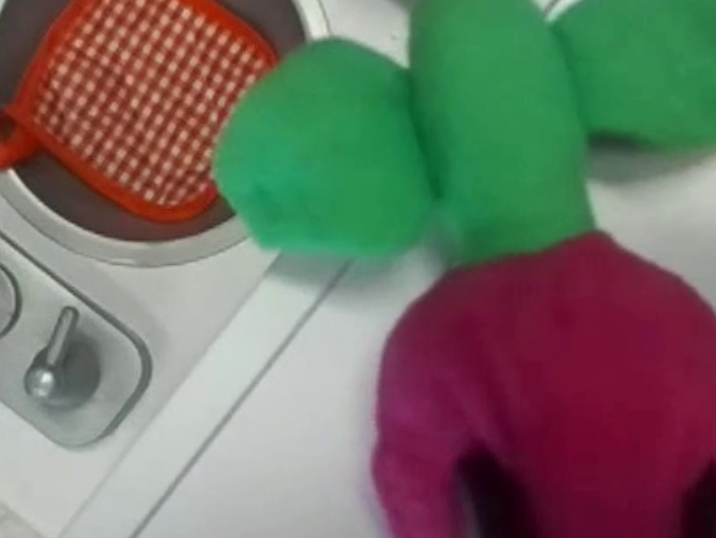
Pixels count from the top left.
Prompt: What's the depth of pixel (312, 2) in this frame, in centimetres? Round it.
Response: 59 cm

Prompt: Is it pixel (83, 73) or pixel (432, 393) that's closer to the camera?
Response: pixel (432, 393)

Prompt: How far off is pixel (202, 213) from whoever took this picture, in centimetres? Round it.
Response: 62 cm

Prompt: depth from camera for pixel (457, 138)
Use centimetres. Round it.
Response: 18 cm

Prompt: Need depth of pixel (340, 476) from the camera. Use centimetres. Round it.
Response: 20 cm

Prompt: Depth reading at pixel (624, 292), in centimetres? Round it.
Response: 16 cm

